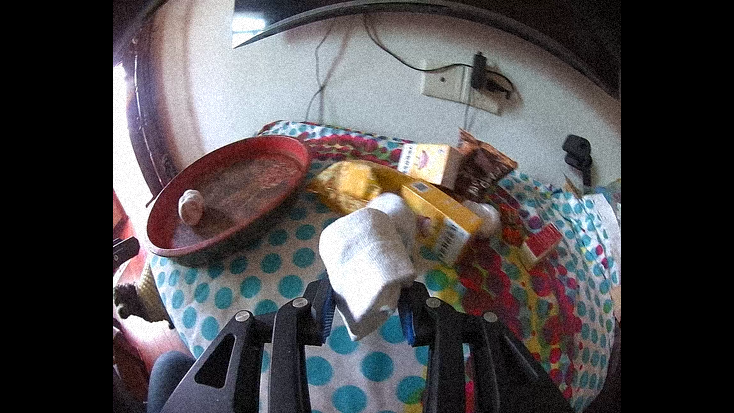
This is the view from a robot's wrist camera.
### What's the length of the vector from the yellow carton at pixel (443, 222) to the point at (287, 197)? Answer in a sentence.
Taking depth into account, the yellow carton at pixel (443, 222) and the point at (287, 197) are 6.5 in apart.

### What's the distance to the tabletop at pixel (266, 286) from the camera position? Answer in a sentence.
The distance between the lens and the tabletop at pixel (266, 286) is 6.3 in.

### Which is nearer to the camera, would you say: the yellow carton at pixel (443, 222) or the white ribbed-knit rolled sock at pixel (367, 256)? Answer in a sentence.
The nearer to the camera, of the yellow carton at pixel (443, 222) and the white ribbed-knit rolled sock at pixel (367, 256), is the white ribbed-knit rolled sock.

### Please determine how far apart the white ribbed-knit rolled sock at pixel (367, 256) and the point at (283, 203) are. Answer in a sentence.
The distance separating the white ribbed-knit rolled sock at pixel (367, 256) and the point at (283, 203) is roughly 6.4 in.

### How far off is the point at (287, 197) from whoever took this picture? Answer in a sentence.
The point at (287, 197) is at a depth of 8.1 in.

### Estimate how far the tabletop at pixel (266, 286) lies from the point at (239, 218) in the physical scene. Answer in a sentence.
A straight line from the point at (239, 218) to the tabletop at pixel (266, 286) would be 4.7 in long.

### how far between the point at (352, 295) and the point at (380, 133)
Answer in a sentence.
Measured in 3D, the distance from the point at (352, 295) to the point at (380, 133) is 17.7 in.

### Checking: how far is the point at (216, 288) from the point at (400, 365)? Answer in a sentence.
The straight-line distance between the point at (216, 288) and the point at (400, 365) is 7.4 in.

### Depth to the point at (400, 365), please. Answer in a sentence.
Relative to the camera, the point at (400, 365) sits at a depth of 4.5 in.

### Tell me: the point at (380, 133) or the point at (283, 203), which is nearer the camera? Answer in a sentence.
Looking at the point at (380, 133) and the point at (283, 203), the camera sits closer to the point at (283, 203).

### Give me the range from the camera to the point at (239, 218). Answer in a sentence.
The point at (239, 218) is at a depth of 8.9 in.

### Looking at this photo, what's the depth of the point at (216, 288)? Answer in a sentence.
The point at (216, 288) lies at roughly 5.9 in from the camera.

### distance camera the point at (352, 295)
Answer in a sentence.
From the lens, the point at (352, 295) is about 3.1 in away.

